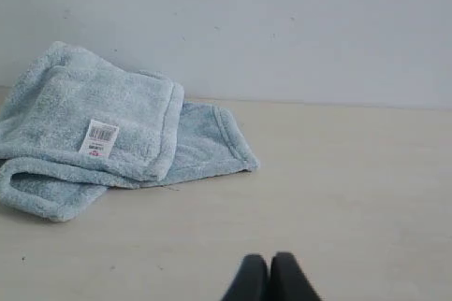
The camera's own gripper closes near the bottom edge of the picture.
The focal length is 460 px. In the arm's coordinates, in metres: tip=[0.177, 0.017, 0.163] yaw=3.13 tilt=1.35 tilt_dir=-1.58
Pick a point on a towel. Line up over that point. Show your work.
Towel: pixel (78, 107)
Going straight down, the gripper lands: below the image
Gap right in the image ≈ -0.199 m
Gap up in the image ≈ 0.363 m
Image right, in the arm's axes = (cos(yaw), sin(yaw)) = (cos(3.13), sin(3.13)) = (-1.000, 0.012)
Image up, in the arm's axes = (-sin(yaw), cos(yaw)) = (-0.012, -1.000)
Move = gap right * image right + gap up * image up = -0.199 * (-1.000, 0.012) + 0.363 * (-0.012, -1.000) = (0.195, -0.365) m
Target = tip + move = (0.177, 0.017) + (0.195, -0.365) = (0.372, -0.348) m
Length of the move = sqrt(0.195^2 + (-0.365)^2) = 0.414 m
Lined up before the move (within 0.02 m)? 0.414 >= 0.02, so no
